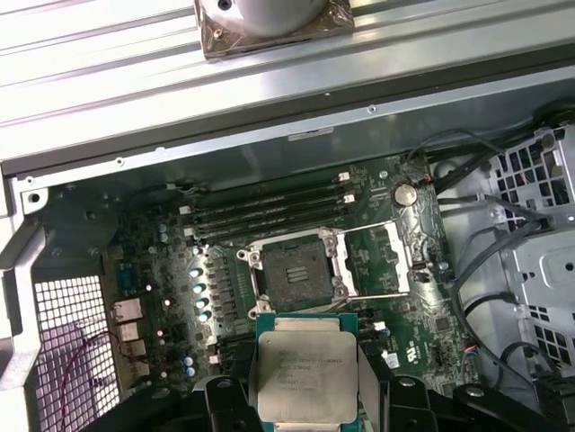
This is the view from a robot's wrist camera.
the thin metal cpu cover seen at (378, 260) depth from viewpoint: 330 mm
the spot at (543, 141) z-depth: 268 mm
the spot at (315, 386) distance from lens: 151 mm
viewer distance to the spot at (293, 419): 150 mm
more distant of the spot at (196, 326) / the spot at (548, 278): the spot at (196, 326)
